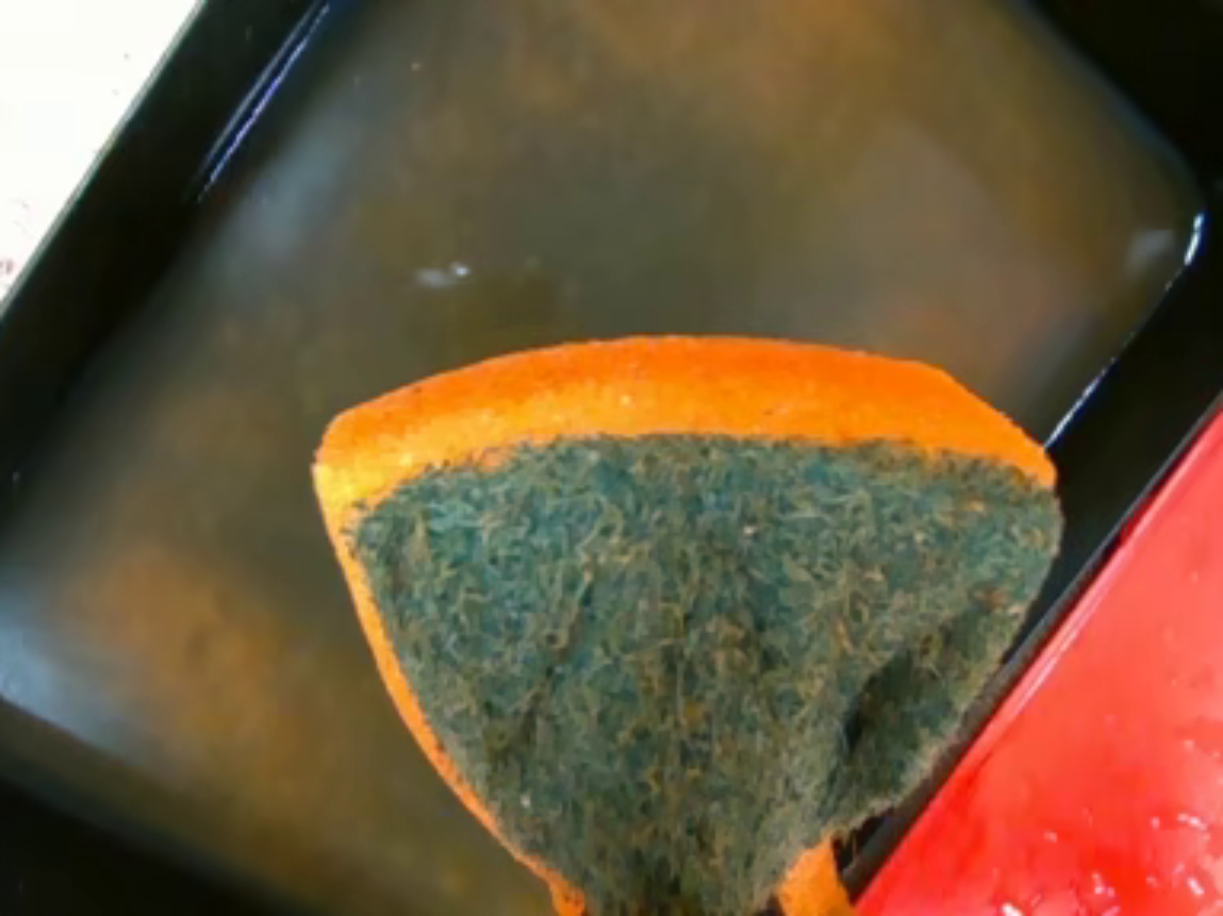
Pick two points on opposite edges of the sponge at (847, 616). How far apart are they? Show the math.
True size ≈ 5.1 cm
Edge pixels: (473, 813), (1058, 506)
Size in pixels = √((1058 − 473)² + (813 − 506)²) = 661 px
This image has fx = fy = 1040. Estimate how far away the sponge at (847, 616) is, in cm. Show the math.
Distance = focal length × true size / size in pixels = 1040 × 5.1 / 661 = 8.0 cm
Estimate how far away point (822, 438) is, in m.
0.07
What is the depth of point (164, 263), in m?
0.20
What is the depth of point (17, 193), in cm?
19.8
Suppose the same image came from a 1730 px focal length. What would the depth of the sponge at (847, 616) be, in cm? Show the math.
Distance = focal length × true size / size in pixels = 1730 × 5.1 / 661 = 13.3 cm
